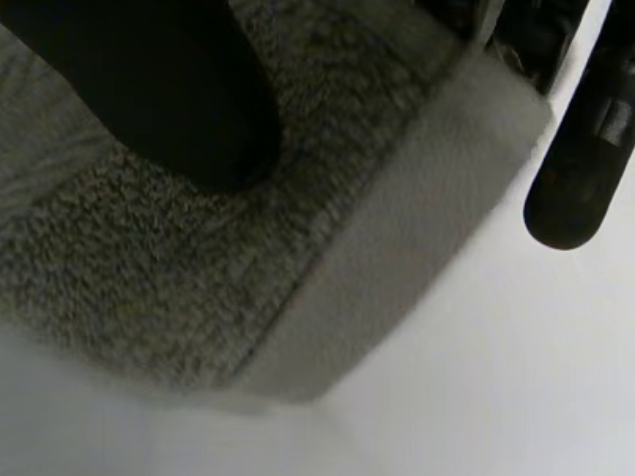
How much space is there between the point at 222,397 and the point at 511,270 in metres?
0.119

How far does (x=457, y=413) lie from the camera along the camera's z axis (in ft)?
0.621

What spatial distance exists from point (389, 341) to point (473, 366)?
3.5 cm

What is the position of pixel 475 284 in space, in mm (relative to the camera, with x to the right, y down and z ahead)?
(54, 16, 208)

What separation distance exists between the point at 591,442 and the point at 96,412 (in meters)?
0.176

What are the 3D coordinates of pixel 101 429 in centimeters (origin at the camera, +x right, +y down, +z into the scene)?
(-4.5, 4.0, 13.4)

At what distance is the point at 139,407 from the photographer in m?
0.139

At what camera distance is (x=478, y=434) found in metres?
0.192

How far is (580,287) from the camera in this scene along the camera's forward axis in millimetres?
244

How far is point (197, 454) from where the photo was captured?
0.143 m

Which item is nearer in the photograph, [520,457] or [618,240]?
[520,457]

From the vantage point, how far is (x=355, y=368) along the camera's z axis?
170 millimetres

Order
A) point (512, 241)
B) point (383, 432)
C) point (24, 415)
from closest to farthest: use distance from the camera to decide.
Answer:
point (24, 415) < point (383, 432) < point (512, 241)

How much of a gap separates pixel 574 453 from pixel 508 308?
0.058 meters

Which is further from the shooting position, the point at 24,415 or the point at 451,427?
the point at 451,427

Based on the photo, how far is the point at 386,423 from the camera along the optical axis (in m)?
0.173

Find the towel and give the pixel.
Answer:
[112,252]

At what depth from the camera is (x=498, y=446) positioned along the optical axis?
19.5 centimetres
